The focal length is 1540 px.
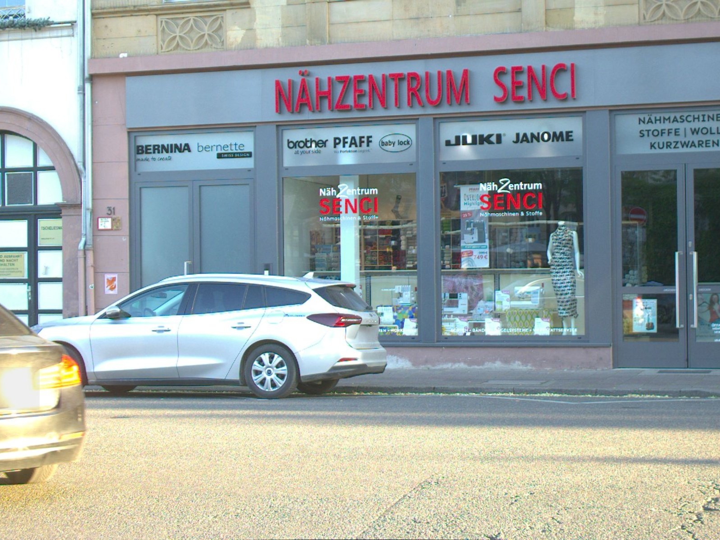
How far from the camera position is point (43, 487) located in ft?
32.9

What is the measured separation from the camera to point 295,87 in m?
22.4

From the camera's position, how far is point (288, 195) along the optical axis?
2258 centimetres

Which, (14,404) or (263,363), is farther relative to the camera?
(263,363)

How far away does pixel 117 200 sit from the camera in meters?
23.4

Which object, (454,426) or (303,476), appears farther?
(454,426)

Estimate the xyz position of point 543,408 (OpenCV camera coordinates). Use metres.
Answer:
(1.92, 1.44, 16.12)

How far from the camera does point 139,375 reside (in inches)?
724

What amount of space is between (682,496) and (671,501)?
0.27m

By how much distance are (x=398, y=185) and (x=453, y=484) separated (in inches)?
623

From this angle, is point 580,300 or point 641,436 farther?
point 580,300

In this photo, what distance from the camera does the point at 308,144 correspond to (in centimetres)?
2253

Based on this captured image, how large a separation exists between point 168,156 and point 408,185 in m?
4.30

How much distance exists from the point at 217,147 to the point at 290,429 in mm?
10054

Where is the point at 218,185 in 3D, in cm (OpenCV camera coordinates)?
(-211, -126, 2295)

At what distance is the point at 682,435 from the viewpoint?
12.9 m

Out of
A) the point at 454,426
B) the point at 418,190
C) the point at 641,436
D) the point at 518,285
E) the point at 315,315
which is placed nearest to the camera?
the point at 641,436

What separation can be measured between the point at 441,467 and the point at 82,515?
109 inches

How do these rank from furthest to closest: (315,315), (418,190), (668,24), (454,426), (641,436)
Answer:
(418,190) > (668,24) > (315,315) > (454,426) > (641,436)

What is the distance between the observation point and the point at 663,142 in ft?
68.5

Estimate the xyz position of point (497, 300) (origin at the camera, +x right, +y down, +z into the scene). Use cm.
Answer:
(205, 45, 2290)

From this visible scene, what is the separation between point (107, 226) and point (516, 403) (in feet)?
29.0

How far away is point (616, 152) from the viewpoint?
68.7 ft
